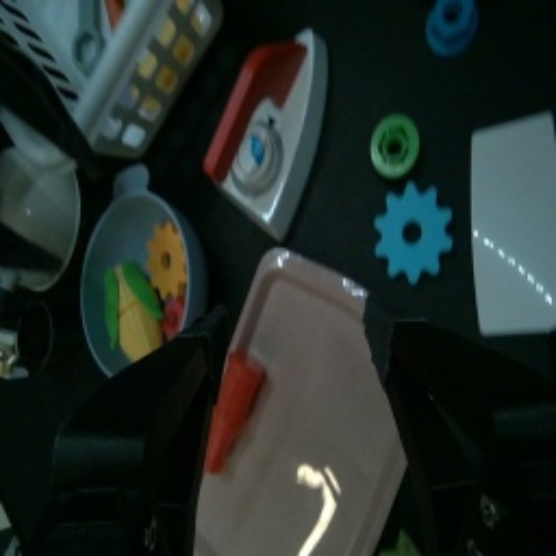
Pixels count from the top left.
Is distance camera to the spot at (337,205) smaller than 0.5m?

Yep.

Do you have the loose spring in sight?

Nope.

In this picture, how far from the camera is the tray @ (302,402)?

Roughly 0.255m.

